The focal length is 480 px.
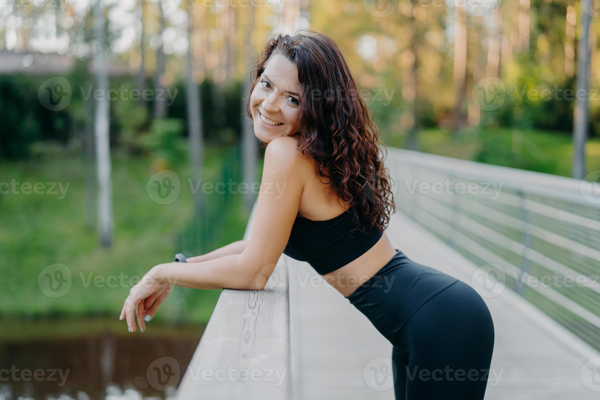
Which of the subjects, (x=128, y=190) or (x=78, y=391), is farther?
(x=128, y=190)

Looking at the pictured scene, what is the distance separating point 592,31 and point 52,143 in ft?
55.3

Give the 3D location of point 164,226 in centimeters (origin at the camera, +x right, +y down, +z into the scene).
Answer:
(-384, 74, 1358)

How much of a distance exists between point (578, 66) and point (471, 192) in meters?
7.04

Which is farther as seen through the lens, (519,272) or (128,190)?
(128,190)

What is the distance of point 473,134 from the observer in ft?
57.7

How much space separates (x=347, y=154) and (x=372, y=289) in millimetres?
404

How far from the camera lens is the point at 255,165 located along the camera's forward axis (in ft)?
48.3

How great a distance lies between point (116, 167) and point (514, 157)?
13350mm

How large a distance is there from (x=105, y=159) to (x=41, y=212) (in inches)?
147

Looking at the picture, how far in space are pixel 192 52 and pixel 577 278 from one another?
16.4 m

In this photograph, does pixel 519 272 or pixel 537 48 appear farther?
pixel 537 48

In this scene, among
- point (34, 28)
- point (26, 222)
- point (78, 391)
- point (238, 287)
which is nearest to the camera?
point (238, 287)

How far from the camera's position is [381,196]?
5.07 ft

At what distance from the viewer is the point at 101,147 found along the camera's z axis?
11.7 meters

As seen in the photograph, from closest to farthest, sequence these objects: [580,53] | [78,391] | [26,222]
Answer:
[78,391]
[580,53]
[26,222]

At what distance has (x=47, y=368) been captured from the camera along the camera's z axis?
25.9 ft

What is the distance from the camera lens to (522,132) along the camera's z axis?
16.0 metres

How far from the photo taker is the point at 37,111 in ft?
51.0

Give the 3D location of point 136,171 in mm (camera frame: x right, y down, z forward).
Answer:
(-5690, -999, 16719)

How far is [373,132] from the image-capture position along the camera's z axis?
1.66 m

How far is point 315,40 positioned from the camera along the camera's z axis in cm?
142

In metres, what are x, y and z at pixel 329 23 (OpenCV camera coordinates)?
(1.29, -7.81, 21.25)
